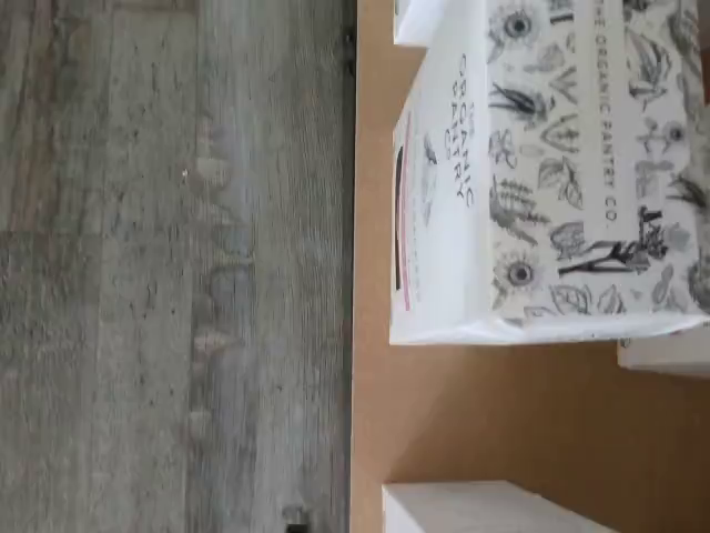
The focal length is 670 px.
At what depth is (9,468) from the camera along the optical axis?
1.265ft

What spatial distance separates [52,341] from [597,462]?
1.038 ft

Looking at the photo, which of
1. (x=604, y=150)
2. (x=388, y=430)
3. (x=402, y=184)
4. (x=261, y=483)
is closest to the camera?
(x=604, y=150)

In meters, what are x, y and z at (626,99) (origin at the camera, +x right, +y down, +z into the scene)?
(0.072, -0.049, 0.186)

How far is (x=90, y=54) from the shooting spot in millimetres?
426

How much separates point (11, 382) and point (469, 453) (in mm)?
266

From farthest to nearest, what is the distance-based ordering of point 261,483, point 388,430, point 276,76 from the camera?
point 276,76 > point 261,483 > point 388,430

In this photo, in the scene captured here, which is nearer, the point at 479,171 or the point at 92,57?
the point at 479,171

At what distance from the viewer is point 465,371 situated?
35.6 centimetres

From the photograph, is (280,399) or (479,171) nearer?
(479,171)

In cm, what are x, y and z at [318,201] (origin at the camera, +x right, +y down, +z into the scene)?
(-3.0, -5.0, 43.3)

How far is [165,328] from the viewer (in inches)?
16.08

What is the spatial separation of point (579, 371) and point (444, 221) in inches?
6.82

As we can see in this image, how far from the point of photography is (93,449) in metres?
0.39

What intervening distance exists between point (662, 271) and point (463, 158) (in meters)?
0.07

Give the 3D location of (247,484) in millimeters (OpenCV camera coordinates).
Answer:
(-70, 123, 403)

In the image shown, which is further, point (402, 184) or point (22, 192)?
point (22, 192)

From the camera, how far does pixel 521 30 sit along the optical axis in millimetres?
189

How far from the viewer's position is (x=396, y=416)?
1.149 ft

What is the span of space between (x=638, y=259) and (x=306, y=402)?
0.27 m

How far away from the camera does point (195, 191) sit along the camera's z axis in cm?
42.3

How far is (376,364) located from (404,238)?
0.08 m

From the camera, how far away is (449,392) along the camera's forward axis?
0.35 m
